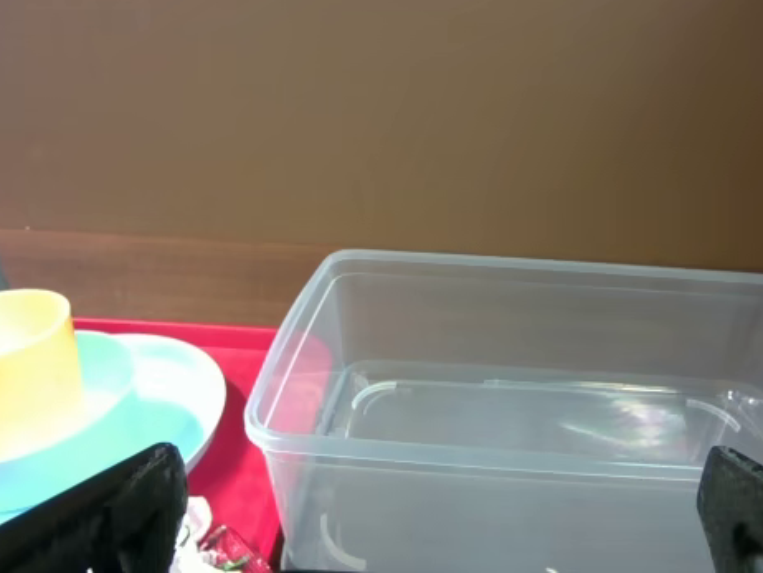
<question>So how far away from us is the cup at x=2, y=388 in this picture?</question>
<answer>0.267 metres</answer>
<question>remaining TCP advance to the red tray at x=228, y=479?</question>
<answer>0.159 metres</answer>
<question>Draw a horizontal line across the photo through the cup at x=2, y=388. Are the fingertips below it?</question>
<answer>Yes</answer>
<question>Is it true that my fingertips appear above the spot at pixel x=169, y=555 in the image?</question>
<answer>Yes</answer>
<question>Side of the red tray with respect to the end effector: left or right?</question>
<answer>Left</answer>
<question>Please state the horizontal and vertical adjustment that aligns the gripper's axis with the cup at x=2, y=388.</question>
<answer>Left: 0.223 metres, down: 0.093 metres</answer>
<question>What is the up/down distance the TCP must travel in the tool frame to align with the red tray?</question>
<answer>Down: 0.167 metres</answer>
